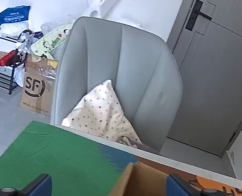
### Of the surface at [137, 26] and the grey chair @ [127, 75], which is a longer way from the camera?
surface at [137, 26]

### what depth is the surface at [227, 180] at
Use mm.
501

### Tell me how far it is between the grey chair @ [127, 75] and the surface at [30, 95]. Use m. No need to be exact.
1.04

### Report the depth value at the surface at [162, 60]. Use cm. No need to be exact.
89

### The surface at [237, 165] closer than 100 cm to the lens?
No

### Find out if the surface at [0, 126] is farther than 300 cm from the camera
No

